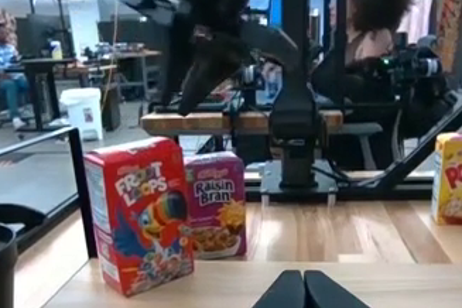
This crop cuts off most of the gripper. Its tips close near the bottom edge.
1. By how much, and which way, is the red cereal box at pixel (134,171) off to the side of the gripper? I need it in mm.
left: 116 millimeters
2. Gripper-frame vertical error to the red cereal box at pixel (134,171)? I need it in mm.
down: 39 millimeters
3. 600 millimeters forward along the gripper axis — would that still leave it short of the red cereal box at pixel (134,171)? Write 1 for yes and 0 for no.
0
